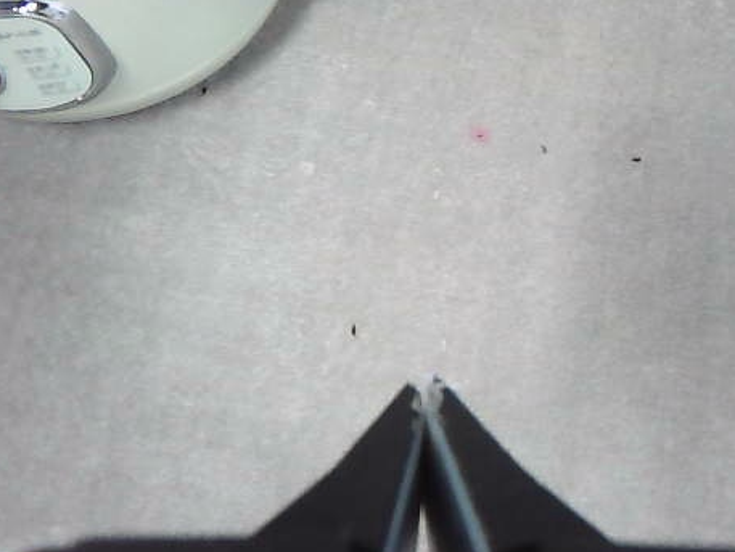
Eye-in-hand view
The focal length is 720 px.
- Along the viewing direction, how far away is the pot at (180, 5)? (in centimeters)
- 34.7 centimetres
- How far does the camera sit from the spot at (692, 390)? (in centimeters)
- 36.1 centimetres
- Can you tell how far the spot at (208, 292) is from the camera? (in centimeters)
- 38.7 centimetres
- What is the distance between the camera and the spot at (618, 472)? (in centimeters)
- 35.1 centimetres
- So how far away from us is the spot at (335, 164) in this picture? (in centimeters)
- 40.6 centimetres
